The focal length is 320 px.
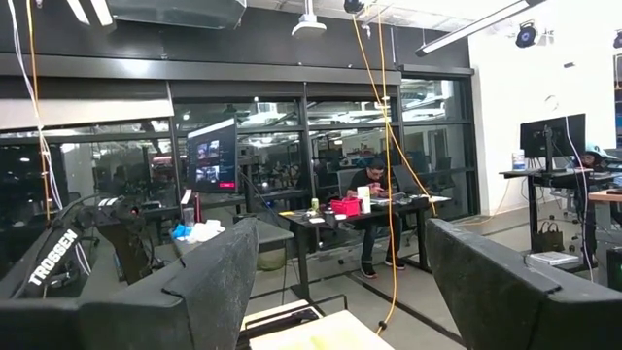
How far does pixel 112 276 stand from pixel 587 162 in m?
3.602

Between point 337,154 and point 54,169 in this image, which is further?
point 337,154

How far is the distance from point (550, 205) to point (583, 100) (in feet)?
6.912

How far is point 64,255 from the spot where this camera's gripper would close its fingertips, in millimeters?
590

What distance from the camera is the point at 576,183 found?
2.722 m

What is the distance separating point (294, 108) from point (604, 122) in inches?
179.70

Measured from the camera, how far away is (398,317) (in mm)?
2532

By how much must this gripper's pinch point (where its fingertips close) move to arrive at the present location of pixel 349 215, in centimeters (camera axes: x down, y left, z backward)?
(31.8, -25.8, -254.6)

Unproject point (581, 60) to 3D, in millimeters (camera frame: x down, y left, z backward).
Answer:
(-1730, -3988, -4704)

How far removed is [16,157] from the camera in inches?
110.04

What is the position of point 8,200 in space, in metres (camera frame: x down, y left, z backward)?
(0.228, 2.764, -2.782)

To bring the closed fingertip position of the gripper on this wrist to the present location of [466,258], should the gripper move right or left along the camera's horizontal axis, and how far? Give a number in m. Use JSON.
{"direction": "right", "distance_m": 0.028}

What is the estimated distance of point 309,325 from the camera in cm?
59.5

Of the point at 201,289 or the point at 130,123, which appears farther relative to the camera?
the point at 130,123

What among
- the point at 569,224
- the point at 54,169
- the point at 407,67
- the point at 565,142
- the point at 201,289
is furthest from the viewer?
the point at 407,67

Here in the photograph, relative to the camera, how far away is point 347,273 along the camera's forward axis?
11.480ft

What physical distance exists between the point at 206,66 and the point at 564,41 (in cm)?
528.2

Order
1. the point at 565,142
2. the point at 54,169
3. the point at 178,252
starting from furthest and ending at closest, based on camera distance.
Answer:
the point at 54,169 → the point at 565,142 → the point at 178,252

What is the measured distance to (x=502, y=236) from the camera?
13.954 feet

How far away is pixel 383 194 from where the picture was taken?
3.214 metres

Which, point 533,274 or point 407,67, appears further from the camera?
point 407,67

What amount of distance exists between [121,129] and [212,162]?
8.391 feet

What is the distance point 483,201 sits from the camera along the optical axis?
531.9 centimetres

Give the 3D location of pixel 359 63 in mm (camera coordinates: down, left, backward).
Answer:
(-1553, -578, -4376)

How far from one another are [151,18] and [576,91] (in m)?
5.843

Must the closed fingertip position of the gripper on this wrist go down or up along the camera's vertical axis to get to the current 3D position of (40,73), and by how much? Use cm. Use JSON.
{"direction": "up", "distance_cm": 93.4}

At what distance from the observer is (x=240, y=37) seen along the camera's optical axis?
11.915ft
